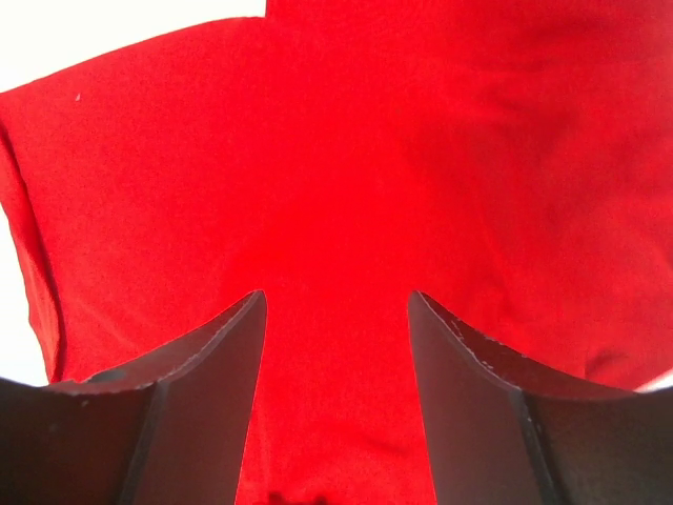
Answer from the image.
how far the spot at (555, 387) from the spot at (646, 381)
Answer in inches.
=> 6.5
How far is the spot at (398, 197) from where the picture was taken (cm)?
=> 22.9
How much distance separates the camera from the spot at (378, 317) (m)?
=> 0.250
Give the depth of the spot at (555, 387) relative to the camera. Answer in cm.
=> 6.8
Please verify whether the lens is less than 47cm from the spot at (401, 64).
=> yes
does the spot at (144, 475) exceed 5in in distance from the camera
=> no
